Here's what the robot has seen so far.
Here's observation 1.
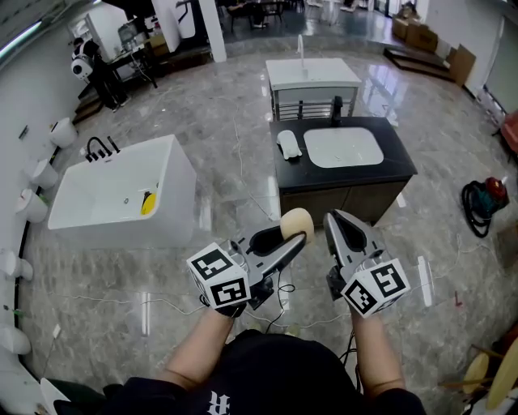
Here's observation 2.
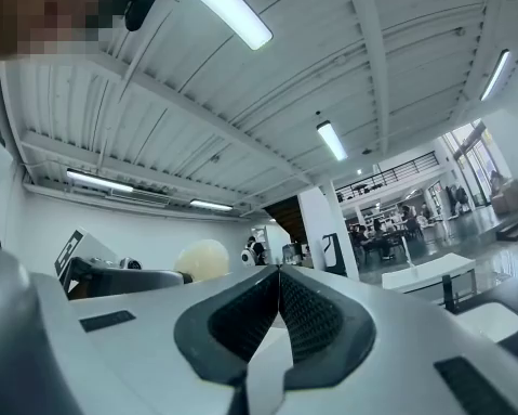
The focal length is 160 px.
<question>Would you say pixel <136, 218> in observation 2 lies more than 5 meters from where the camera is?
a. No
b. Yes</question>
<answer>a</answer>
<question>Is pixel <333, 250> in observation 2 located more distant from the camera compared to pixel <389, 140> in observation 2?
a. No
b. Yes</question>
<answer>b</answer>
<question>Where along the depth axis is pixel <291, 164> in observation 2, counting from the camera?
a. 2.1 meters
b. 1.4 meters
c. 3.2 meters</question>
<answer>c</answer>
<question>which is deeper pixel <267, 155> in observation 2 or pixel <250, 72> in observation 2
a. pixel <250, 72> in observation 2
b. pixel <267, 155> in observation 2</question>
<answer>b</answer>
